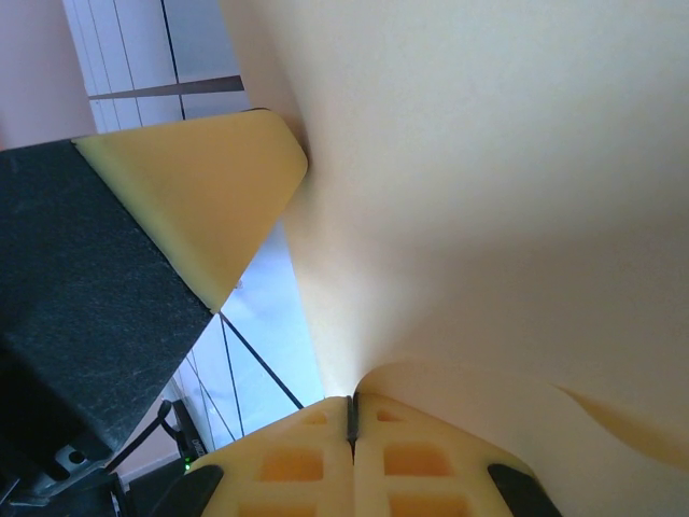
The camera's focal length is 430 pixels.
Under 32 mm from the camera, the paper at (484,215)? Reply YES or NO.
NO
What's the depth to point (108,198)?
roughly 67 mm
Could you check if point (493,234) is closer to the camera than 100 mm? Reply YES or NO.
YES
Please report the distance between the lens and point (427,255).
roughly 70 mm
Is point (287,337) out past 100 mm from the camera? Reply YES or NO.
YES
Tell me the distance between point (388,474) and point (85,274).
roughly 60 mm
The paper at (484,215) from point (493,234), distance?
roughly 3 mm
